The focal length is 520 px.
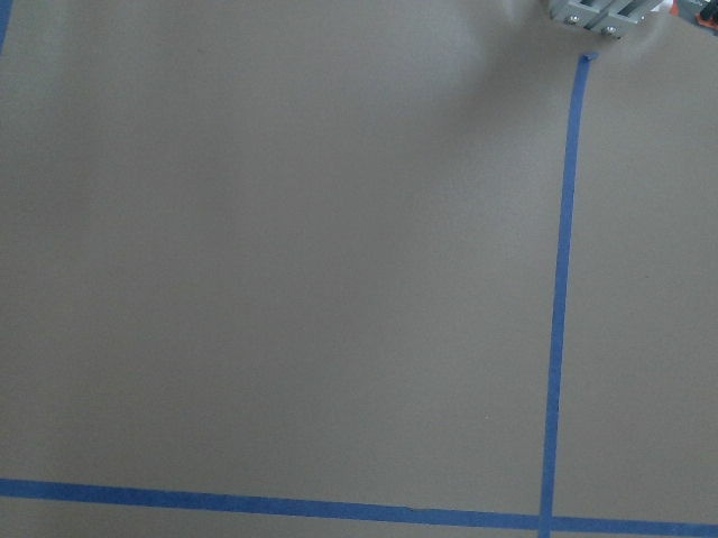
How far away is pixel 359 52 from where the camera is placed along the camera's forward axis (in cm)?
36.7

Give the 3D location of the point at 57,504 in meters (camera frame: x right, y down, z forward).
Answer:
(-0.175, 0.135, 0.301)

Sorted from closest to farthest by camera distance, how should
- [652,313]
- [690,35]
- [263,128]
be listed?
1. [263,128]
2. [652,313]
3. [690,35]

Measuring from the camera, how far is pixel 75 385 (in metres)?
0.309

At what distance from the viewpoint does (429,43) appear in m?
0.379

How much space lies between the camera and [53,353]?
30.8cm

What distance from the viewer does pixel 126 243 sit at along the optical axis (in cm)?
32.3

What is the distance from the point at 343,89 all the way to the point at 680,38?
291mm

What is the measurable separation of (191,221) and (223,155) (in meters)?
0.048

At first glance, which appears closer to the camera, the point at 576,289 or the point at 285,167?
the point at 285,167

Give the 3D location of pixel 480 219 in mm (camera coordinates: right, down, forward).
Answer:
(87, -38, 375)

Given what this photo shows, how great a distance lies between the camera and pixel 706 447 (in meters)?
0.397

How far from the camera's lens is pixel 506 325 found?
372mm

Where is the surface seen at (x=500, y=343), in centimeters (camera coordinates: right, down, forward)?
(10.0, 5.1, 36.9)

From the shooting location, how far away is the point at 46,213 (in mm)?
315

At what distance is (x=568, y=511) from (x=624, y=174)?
255 mm

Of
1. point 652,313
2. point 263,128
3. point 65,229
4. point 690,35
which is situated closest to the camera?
point 65,229

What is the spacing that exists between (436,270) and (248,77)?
0.599 feet

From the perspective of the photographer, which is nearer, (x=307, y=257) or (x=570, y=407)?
(x=307, y=257)

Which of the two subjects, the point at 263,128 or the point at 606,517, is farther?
the point at 606,517

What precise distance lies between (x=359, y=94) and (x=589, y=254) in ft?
0.678

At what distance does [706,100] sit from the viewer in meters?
0.428

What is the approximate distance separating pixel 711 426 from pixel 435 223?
268mm
